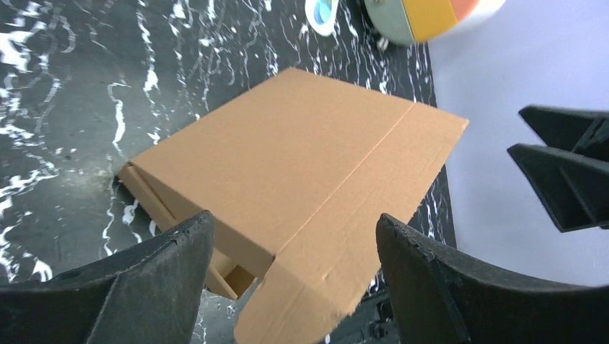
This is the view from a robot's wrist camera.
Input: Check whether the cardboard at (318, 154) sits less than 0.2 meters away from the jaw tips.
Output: yes
